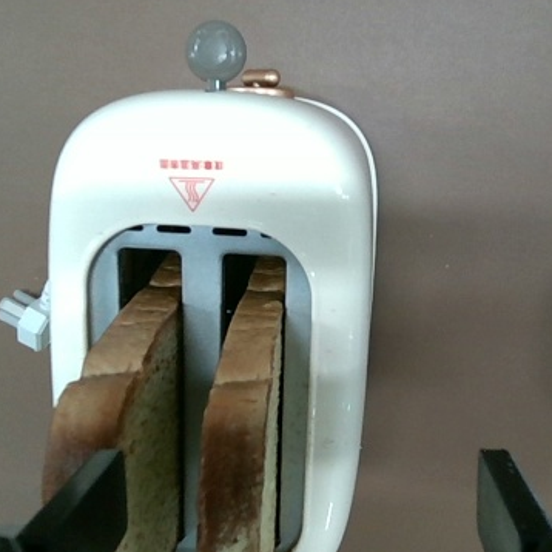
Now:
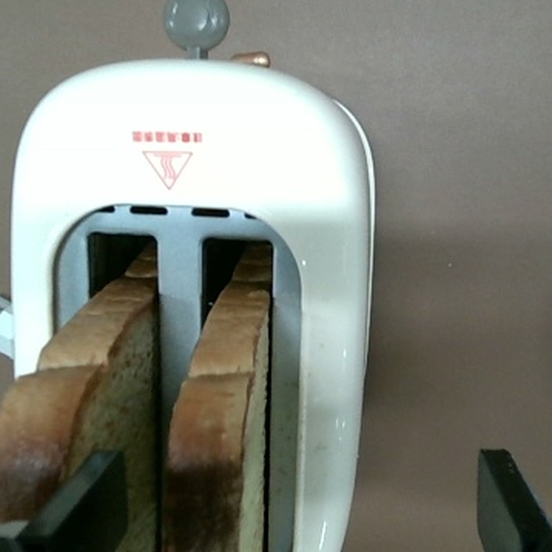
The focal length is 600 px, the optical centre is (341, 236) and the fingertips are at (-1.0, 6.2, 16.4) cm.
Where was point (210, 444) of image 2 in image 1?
[237, 444]
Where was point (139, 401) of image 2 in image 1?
[166, 400]
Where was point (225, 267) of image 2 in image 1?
[241, 277]
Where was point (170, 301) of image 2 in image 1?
[192, 310]
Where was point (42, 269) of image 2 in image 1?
[78, 281]
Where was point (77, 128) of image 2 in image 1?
[110, 156]
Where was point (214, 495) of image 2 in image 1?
[241, 487]
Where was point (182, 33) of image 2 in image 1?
[203, 66]
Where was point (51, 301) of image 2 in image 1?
[85, 309]
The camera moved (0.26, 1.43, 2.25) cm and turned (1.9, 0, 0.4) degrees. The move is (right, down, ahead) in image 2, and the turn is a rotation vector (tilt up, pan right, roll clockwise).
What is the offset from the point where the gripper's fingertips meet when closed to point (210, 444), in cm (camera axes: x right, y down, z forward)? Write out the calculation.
Same point in image 1: (237, 444)
Lens distortion: small
Corrected for the turn = (237, 444) rotated by (-1.9, 0, -0.4) degrees = (237, 467)
Disparity in x = 237 - 210 = 27 px
Pixels from centre = 237 - 341 = -104 px
Depth = (focal length * move right - pixels from centre * move ahead) / disparity = (600 * 0.26 - (-104) * 2.25) / 27 = (156 - (-234)) / 27 = 390 / 27 = 14.4 cm
Right of the camera = (x - centre x) * depth / focal length = (210 - 341) * 14.4 / 600 = -3.1 cm
Down from the camera = (y - centre y) * depth / focal length = (444 - 236) * 14.4 / 600 = 5.0 cm
Offset = (right, down, depth) - fingertips = (-3.1, 5.0, 14.4) - (-1.0, 6.2, 16.4) = (-2.1, -1.2, -2.0) cm
Would closing now pinch that exact spot? maybe
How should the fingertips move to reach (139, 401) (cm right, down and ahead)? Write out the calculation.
Same point in image 1: (166, 400)
Lens distortion: small
Corrected for the turn = (166, 400) rotated by (-1.9, 0, -0.4) degrees = (166, 423)
Disparity in x = 166 - 139 = 27 px
Pixels from centre = 166 - 341 = -175 px
Depth = (focal length * move right - pixels from centre * move ahead) / disparity = (600 * 0.26 - (-175) * 2.25) / 27 = (156 - (-393.75)) / 27 = 549.75 / 27 = 20.4 cm
Right of the camera = (x - centre x) * depth / focal length = (139 - 341) * 20.4 / 600 = -6.9 cm
Down from the camera = (y - centre y) * depth / focal length = (401 - 236) * 20.4 / 600 = 5.6 cm
Offset = (right, down, depth) - fingertips = (-6.9, 5.6, 20.4) - (-1.0, 6.2, 16.4) = (-5.9, -0.6, 4.0) cm
Would closing now pinch that exact spot? no
